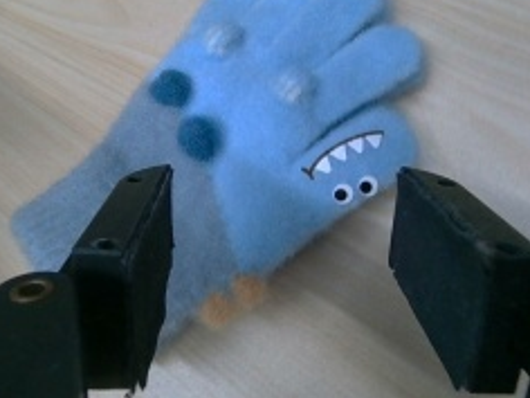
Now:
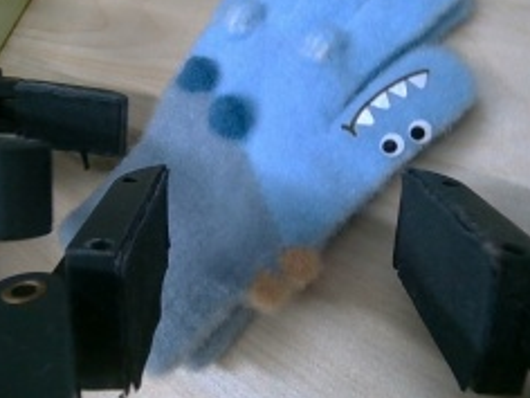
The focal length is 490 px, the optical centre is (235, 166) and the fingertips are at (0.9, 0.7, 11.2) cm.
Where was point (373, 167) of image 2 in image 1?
[325, 211]
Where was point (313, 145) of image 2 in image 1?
[275, 181]
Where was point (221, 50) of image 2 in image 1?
[197, 68]
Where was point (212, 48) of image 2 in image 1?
[188, 63]
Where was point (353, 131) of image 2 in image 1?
[311, 175]
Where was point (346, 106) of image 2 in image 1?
[308, 150]
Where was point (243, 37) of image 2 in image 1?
[220, 59]
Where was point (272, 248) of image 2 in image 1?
[227, 273]
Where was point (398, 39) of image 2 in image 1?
[361, 96]
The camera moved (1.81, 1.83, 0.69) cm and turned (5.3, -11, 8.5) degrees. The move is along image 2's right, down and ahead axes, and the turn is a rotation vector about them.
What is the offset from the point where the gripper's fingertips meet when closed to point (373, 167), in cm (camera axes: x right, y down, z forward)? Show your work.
In image 1: (325, 211)
Lens distortion: small
With the camera's turn undone = (325, 211) rotated by (-5.3, 11, -8.5) degrees = (438, 239)
Shift in y = 239 − 167 = 72 px
Pixels from centre = 239 − 166 = 73 px
Depth = (focal length × move down − pixels from centre × move ahead) ÷ shift = (490 × 1.83 − 73 × 0.69) ÷ 72 = (896.7 − 50.37) ÷ 72 = 846.33 ÷ 72 = 11.8 cm
Right of the camera = (x − centre x) × depth ÷ focal length = (373 − 235) × 11.8 ÷ 490 = 3.3 cm
Down from the camera = (y − centre y) × depth ÷ focal length = (167 − 166) × 11.8 ÷ 490 = 0.0 cm
Offset = (right, down, depth) − fingertips = (3.3, 0.0, 11.8) − (0.9, 0.7, 11.2) = (2.4, -0.7, 0.6) cm
Would closing now pinch that exact spot? maybe
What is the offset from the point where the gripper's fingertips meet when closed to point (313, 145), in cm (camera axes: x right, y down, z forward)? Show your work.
In image 1: (275, 181)
Lens distortion: small
With the camera's turn undone = (275, 181) rotated by (-5.3, 11, -8.5) degrees = (378, 214)
Shift in y = 214 − 145 = 69 px
Pixels from centre = 214 − 166 = 48 px
Depth = (focal length × move down − pixels from centre × move ahead) ÷ shift = (490 × 1.83 − 48 × 0.69) ÷ 69 = (896.7 − 33.12) ÷ 69 = 863.58 ÷ 69 = 12.5 cm
Right of the camera = (x − centre x) × depth ÷ focal length = (313 − 235) × 12.5 ÷ 490 = 2.0 cm
Down from the camera = (y − centre y) × depth ÷ focal length = (145 − 166) × 12.5 ÷ 490 = -0.5 cm
Offset = (right, down, depth) − fingertips = (2.0, -0.5, 12.5) − (0.9, 0.7, 11.2) = (1.1, -1.2, 1.3) cm
Would closing now pinch that exact spot? no
